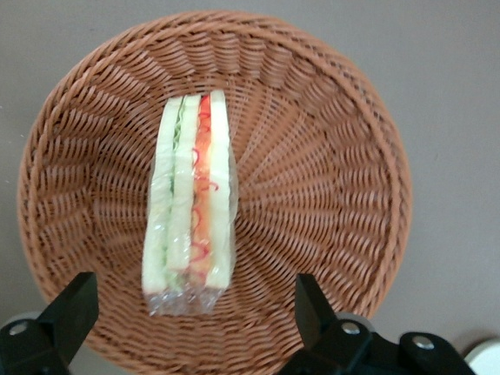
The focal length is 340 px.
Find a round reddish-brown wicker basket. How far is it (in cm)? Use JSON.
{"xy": [317, 131], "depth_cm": 28.6}
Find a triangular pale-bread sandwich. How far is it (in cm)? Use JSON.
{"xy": [188, 201], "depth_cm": 20.0}
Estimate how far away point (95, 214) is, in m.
0.292
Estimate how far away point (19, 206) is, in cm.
24.9
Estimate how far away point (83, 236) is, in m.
0.287
